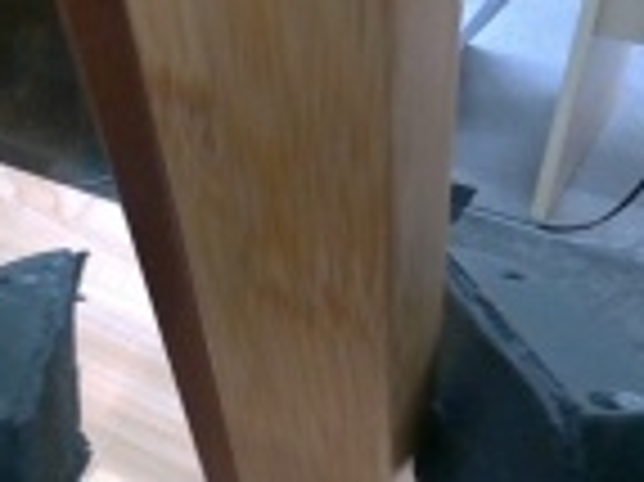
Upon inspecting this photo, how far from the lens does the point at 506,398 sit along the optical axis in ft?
0.27

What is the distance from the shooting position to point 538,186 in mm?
1702

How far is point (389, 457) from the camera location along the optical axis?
0.09 meters

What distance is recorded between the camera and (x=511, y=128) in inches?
76.82

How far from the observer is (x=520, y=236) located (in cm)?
167.9

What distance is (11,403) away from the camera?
73 mm

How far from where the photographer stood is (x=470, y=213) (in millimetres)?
1716
